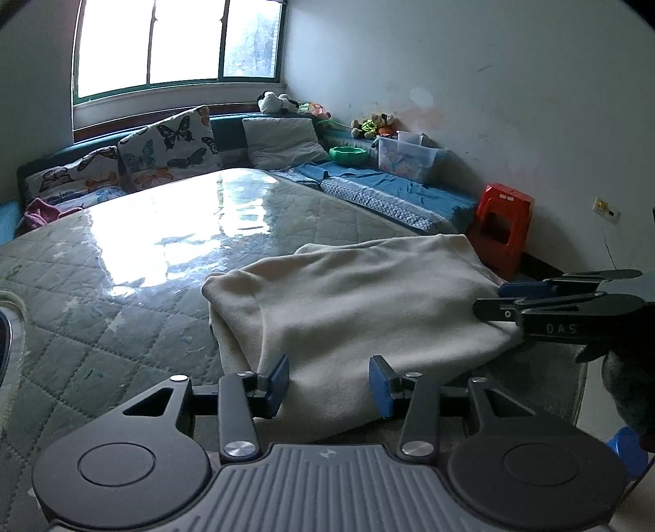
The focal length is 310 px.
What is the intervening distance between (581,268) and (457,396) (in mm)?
2050

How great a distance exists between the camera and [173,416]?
66 millimetres

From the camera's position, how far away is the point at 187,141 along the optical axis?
5.135 feet

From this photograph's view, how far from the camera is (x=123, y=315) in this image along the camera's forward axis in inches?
8.22

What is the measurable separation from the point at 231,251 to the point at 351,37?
2.61 metres

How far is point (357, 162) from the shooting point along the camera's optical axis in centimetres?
201.6

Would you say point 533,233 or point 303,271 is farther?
point 533,233

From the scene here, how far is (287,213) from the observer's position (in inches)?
16.57

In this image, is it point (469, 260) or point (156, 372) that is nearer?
point (156, 372)

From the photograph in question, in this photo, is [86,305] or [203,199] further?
[203,199]

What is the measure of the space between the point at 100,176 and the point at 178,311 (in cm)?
167.9

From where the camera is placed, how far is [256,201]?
45.3 centimetres

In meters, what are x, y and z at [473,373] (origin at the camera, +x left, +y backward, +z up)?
(-0.103, -0.197, -0.062)

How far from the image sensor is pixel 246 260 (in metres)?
0.31

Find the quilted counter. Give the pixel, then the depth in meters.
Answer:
[123, 295], 0.232 meters

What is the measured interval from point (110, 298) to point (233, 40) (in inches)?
123.20

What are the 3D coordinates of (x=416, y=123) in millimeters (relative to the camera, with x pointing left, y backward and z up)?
(-625, -1913, 1184)

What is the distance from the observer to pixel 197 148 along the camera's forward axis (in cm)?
162.6
